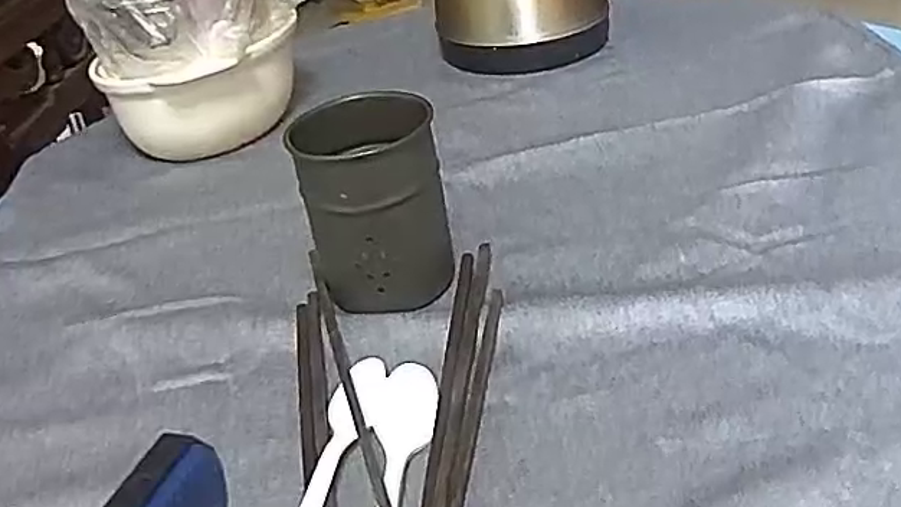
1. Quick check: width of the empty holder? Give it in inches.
2.4 in
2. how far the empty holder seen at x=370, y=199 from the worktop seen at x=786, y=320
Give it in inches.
7.4 in
